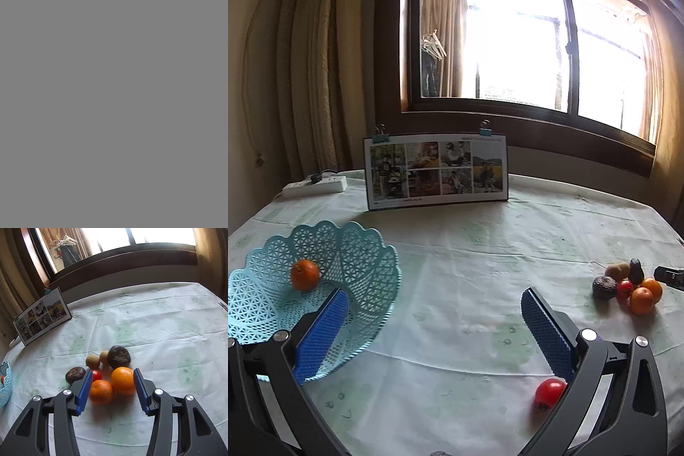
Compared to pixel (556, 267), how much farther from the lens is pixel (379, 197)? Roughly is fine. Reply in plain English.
Around 4 in, I think.
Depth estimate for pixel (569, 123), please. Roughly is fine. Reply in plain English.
Around 31 in.
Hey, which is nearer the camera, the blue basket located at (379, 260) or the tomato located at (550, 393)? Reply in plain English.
That's the tomato.
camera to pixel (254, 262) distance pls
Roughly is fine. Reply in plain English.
I'd estimate 7 in.
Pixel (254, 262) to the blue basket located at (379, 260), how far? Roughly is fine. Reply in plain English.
My estimate is 7 in.
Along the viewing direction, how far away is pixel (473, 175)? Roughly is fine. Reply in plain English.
Estimated at 17 in.
